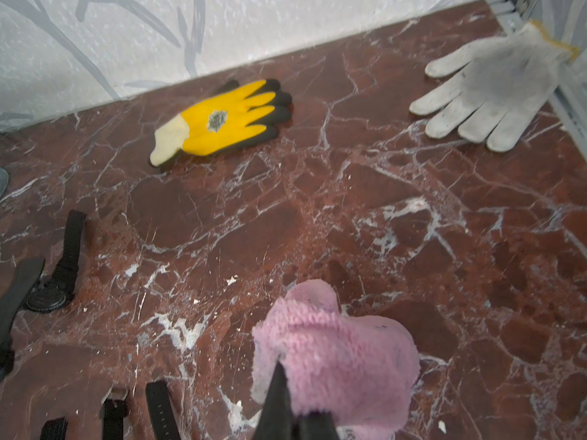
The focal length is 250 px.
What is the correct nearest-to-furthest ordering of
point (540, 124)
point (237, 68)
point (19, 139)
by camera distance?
point (540, 124)
point (237, 68)
point (19, 139)

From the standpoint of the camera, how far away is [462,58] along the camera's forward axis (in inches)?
13.82

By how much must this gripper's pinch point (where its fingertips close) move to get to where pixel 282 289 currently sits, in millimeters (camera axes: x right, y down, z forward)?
(-13, 24, 193)

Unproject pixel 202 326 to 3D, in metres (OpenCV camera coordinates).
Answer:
(-0.108, 0.118, 0.293)

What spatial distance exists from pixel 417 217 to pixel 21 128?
0.891 m

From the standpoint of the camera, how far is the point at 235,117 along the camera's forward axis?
0.390 meters

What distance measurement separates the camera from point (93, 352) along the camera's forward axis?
0.313m

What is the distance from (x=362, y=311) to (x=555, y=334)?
0.534 feet

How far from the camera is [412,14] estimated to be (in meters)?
0.426

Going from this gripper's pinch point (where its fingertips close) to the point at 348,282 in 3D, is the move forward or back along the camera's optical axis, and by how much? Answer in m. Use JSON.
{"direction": "forward", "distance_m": 0.179}

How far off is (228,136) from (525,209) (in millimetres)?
382

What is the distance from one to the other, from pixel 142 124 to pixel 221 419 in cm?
48.6

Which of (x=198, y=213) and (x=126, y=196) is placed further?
(x=126, y=196)

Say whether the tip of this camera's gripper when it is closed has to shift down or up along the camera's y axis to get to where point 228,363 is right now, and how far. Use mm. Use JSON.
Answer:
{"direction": "down", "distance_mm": 95}

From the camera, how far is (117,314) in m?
0.326

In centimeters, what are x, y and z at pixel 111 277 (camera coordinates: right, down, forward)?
(-26.1, 7.6, 35.4)

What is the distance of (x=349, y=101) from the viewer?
38.0 centimetres

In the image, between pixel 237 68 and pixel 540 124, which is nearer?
pixel 540 124

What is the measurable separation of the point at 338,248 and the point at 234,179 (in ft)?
0.608

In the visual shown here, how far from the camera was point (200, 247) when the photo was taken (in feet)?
1.109

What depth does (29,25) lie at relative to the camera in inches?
17.89

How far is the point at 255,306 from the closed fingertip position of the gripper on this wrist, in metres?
0.202

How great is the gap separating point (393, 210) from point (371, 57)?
0.867 feet

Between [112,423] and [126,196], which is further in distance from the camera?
[126,196]

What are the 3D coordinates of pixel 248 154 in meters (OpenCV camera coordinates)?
(-0.070, -0.094, 0.385)

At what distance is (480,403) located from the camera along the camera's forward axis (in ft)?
0.683

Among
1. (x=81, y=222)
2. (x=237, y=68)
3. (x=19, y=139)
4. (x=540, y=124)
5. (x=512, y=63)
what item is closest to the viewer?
(x=540, y=124)
